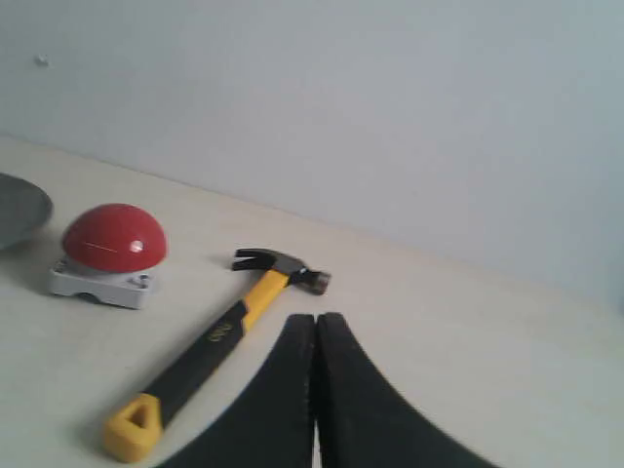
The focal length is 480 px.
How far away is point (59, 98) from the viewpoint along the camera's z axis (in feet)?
2.282

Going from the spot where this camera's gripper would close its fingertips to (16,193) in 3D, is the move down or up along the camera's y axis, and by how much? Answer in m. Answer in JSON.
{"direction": "up", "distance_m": 0.058}

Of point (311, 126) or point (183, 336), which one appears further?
point (311, 126)

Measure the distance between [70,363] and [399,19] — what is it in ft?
1.672

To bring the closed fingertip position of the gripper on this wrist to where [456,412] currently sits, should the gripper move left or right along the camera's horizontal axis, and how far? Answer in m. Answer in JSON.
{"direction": "right", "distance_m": 0.128}

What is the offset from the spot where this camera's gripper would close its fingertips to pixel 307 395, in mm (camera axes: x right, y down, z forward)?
(-2, -3, -38)

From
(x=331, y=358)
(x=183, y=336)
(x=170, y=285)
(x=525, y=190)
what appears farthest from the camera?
(x=525, y=190)

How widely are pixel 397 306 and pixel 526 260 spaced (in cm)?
24.7

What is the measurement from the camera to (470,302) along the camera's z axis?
620mm

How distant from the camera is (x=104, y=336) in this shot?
396 mm

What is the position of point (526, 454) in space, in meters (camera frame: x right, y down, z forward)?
(0.183, 0.202, 0.409)

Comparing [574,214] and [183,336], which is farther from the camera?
[574,214]

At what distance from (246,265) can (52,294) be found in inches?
7.66

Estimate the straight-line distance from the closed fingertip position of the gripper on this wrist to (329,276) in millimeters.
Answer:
421

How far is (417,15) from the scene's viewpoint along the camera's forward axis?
0.589m

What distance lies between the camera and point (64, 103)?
0.697 metres

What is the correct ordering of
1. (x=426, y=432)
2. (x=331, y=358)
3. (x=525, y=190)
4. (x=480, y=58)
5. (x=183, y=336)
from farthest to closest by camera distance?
(x=525, y=190) > (x=480, y=58) > (x=183, y=336) > (x=331, y=358) > (x=426, y=432)

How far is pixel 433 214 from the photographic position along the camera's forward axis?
68.2 cm

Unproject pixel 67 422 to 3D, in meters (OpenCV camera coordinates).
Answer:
(-0.159, 0.136, 0.318)

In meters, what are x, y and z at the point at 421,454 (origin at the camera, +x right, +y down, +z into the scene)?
(0.014, 0.031, 0.063)

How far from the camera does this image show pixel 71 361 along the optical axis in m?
0.365

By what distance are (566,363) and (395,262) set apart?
0.760 ft

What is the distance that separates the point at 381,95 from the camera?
630mm

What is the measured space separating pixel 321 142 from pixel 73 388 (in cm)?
43.2

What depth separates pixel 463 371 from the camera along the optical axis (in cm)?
48.6

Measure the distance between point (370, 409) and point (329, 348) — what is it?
0.071ft

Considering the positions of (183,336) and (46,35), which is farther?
(46,35)
